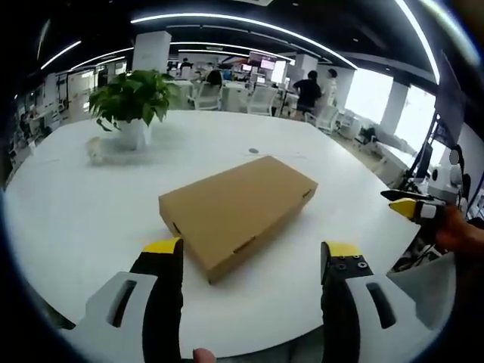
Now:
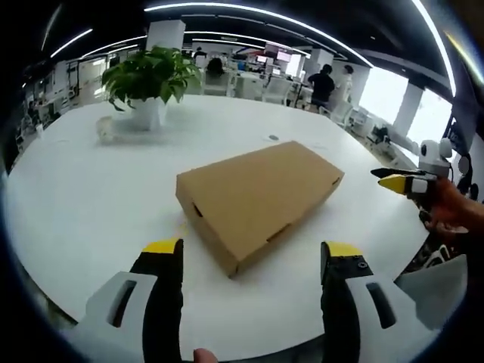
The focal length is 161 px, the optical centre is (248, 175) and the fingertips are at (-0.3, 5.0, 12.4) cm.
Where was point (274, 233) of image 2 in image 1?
[241, 245]
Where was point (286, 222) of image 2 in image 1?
[252, 235]
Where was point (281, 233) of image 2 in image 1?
[247, 246]
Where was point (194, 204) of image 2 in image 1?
[174, 223]
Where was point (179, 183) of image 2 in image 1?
[161, 204]
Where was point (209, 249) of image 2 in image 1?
[191, 258]
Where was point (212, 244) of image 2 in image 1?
[191, 254]
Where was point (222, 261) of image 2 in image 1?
[202, 268]
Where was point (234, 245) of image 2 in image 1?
[206, 256]
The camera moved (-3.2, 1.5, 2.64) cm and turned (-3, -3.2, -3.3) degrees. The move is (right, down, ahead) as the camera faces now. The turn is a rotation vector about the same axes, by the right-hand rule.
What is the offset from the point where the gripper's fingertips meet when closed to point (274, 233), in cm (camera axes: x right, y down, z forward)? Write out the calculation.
Match in image 1: (241, 245)
Lens distortion: small
With the camera's turn undone = (241, 245) rotated by (3, 3.2, 3.3) degrees = (246, 235)
Shift in x = 246 - 274 = -28 px
Pixels from centre = 246 - 248 = -2 px
Depth = (focal length × move right - pixels from centre × move ahead) / shift = (161 × (-3.2) - (-2) × 2.64) / (-28) = (-515.2 - (-5.28)) / (-28) = -509.92 / (-28) = 18.2 cm
Right of the camera ≈ 3.0 cm
Down from the camera ≈ 6.9 cm
Offset = (right, down, depth) - fingertips = (3.0, 6.9, 18.2) - (-0.3, 5.0, 12.4) = (3.3, 1.9, 5.8) cm
Between the fingers? no
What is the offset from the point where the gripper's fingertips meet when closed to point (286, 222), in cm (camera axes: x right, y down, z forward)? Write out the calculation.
Match in image 1: (252, 235)
Lens distortion: small
With the camera's turn undone = (252, 235) rotated by (3, 3.2, 3.3) degrees = (258, 226)
Shift in x = 258 - 286 = -28 px
Pixels from centre = 258 - 248 = 10 px
Depth = (focal length × move right - pixels from centre × move ahead) / shift = (161 × (-3.2) - 10 × 2.64) / (-28) = (-515.2 - 26.4) / (-28) = -541.6 / (-28) = 19.3 cm
Right of the camera ≈ 4.7 cm
Down from the camera ≈ 5.9 cm
Offset = (right, down, depth) - fingertips = (4.7, 5.9, 19.3) - (-0.3, 5.0, 12.4) = (5.0, 0.9, 6.9) cm
Between the fingers? no
